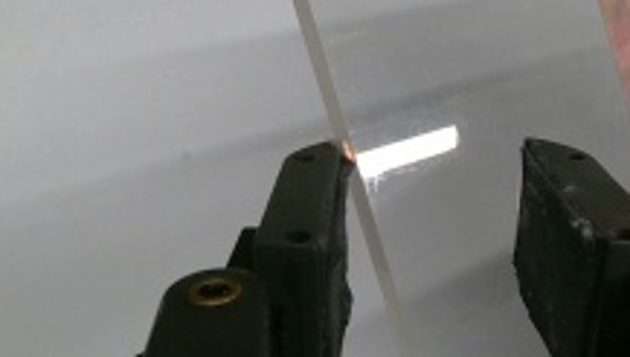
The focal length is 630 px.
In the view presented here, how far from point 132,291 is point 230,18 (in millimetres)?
123

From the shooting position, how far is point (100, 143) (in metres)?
0.229

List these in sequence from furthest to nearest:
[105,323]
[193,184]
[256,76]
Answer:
1. [256,76]
2. [193,184]
3. [105,323]

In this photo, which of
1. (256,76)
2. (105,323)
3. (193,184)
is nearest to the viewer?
(105,323)

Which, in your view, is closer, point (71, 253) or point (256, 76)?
point (71, 253)

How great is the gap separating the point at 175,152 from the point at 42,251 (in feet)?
0.181

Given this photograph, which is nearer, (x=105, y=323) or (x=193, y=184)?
(x=105, y=323)

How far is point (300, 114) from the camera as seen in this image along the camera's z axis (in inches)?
10.21

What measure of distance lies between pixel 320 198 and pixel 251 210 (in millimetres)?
144

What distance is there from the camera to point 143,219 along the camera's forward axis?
22.1 centimetres

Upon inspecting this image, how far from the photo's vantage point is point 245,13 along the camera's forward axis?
275 millimetres

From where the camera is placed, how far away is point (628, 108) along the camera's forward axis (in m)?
0.142

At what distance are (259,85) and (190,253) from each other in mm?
78

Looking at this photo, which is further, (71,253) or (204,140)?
(204,140)

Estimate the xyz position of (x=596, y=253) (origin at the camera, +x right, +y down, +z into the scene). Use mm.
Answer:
(35, 9, 75)

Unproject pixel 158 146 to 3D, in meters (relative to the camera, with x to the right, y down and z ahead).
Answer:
(-0.055, -0.011, 0.235)

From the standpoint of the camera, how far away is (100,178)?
22.3 centimetres

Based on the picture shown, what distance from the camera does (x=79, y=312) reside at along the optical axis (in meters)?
0.201

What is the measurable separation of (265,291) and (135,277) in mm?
147

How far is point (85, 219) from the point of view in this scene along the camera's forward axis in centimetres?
21.6

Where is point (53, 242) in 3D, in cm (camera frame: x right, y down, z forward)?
(-8.1, 2.0, 20.9)

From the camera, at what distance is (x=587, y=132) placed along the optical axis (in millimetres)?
132

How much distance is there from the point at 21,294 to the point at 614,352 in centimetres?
17.6
